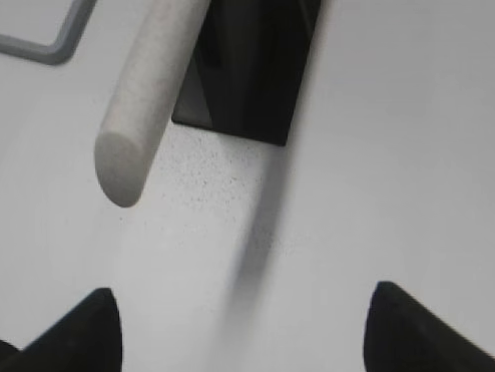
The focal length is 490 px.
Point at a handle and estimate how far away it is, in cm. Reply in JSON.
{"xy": [143, 99], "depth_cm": 16.5}
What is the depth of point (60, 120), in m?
0.336
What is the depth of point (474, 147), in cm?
31.5
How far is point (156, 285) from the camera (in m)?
0.301
